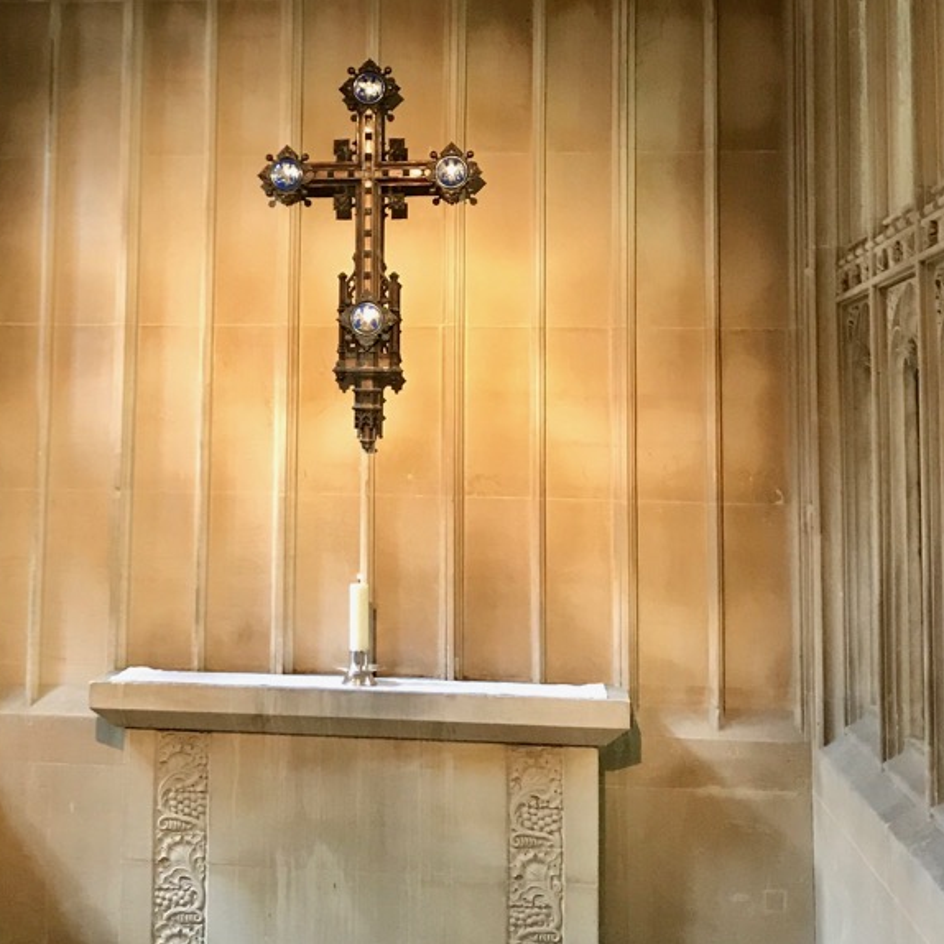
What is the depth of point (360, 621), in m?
5.62
